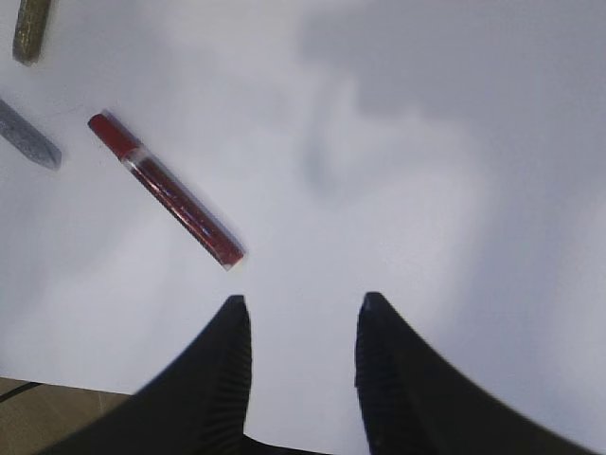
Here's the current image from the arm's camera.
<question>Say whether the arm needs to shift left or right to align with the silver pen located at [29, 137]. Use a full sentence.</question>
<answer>Relative to my fingers, the silver pen located at [29, 137] is on my left.</answer>
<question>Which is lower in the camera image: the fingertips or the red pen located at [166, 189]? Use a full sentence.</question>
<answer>The fingertips are lower in the camera image.</answer>
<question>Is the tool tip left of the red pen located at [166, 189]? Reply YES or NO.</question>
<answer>NO</answer>
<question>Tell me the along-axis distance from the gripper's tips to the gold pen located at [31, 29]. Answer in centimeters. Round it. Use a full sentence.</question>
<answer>The gripper's remaining advance to be level with the gold pen located at [31, 29] is 23cm.</answer>
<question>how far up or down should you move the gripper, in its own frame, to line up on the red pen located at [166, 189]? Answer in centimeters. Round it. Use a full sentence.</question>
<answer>In gripper coordinates, the vertical correction needed to align with the red pen located at [166, 189] is 4cm down.</answer>
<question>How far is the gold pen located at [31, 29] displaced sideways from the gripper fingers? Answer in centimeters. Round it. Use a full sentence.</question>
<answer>To line the gripper up with the gold pen located at [31, 29], it needs to move 17cm to the left.</answer>
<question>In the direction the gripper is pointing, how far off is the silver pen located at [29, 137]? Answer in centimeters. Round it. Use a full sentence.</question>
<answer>Projected onto the approach axis, the distance from the fingertips to the silver pen located at [29, 137] comes to 22cm.</answer>
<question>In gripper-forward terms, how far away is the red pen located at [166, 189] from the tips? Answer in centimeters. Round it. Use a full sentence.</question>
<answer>To be level with the red pen located at [166, 189], the gripper must still advance 18cm.</answer>
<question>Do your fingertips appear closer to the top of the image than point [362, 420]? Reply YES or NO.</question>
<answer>YES.</answer>
